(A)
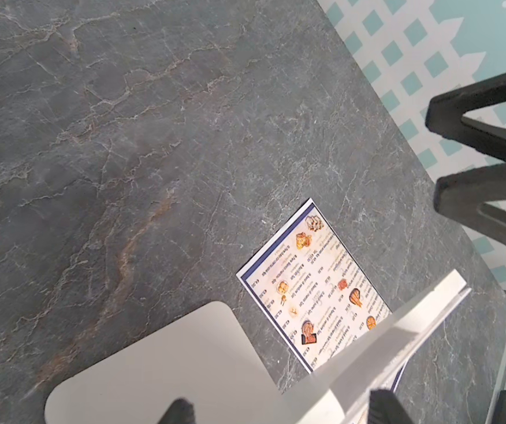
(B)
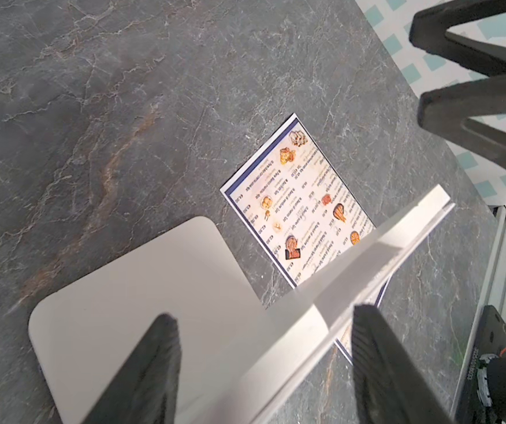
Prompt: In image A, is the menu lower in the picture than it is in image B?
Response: yes

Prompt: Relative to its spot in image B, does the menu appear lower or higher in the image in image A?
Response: lower

